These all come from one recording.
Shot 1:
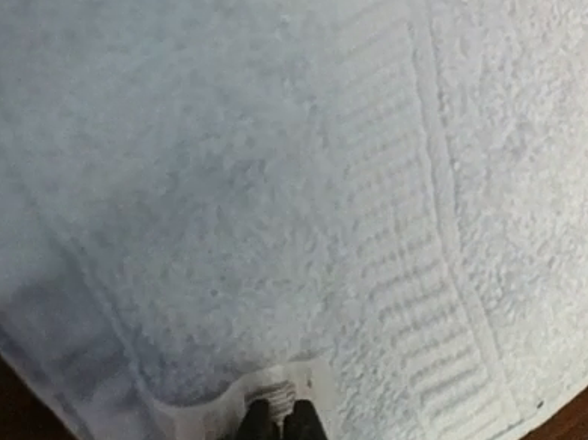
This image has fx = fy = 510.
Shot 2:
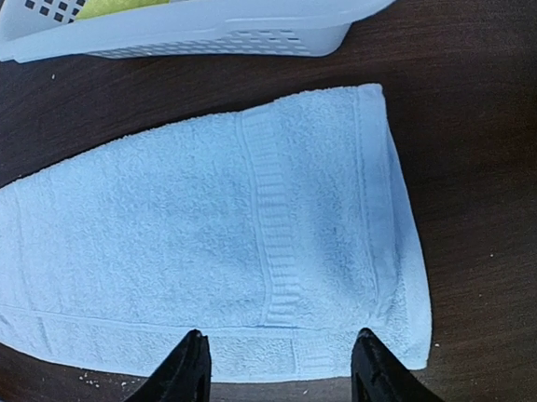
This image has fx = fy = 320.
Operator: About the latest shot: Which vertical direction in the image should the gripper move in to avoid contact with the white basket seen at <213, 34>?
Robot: Down.
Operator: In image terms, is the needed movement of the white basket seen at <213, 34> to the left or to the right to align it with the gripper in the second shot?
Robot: Right.
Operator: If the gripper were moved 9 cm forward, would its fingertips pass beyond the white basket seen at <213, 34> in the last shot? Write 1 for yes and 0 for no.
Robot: 1
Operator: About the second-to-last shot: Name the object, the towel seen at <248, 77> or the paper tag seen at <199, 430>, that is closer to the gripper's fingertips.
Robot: The paper tag.
